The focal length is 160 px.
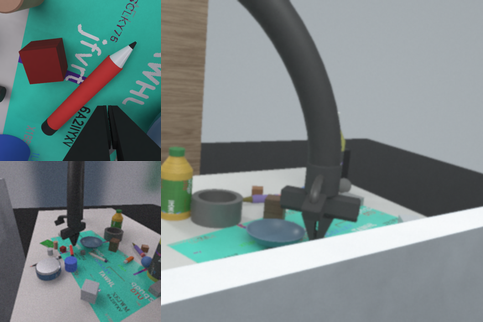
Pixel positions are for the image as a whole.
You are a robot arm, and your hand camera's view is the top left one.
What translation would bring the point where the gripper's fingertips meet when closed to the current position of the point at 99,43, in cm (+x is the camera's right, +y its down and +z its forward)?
(-0.5, -4.5, 0.2)

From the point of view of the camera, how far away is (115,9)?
98mm

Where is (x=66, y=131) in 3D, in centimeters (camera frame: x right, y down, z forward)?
(-1.3, 5.0, 15.4)

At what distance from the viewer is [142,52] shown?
0.11 metres

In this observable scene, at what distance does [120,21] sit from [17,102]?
0.348ft

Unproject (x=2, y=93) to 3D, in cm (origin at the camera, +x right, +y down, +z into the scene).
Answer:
(-6.1, 1.0, 12.6)

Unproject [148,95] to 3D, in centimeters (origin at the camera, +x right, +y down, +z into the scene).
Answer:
(5.7, 1.3, 12.8)

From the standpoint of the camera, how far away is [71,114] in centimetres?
12.5

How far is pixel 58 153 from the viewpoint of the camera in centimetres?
17.1

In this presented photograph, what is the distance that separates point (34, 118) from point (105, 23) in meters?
0.10

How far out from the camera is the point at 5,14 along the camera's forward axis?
0.10 m

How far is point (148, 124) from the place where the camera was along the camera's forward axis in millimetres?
143

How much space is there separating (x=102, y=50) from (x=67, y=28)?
0.03 metres

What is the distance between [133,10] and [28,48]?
70 millimetres

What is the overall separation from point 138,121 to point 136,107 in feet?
0.06

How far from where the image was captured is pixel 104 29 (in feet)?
0.34

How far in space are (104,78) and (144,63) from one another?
0.03 meters

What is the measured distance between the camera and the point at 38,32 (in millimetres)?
108

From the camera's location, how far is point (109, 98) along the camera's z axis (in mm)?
132
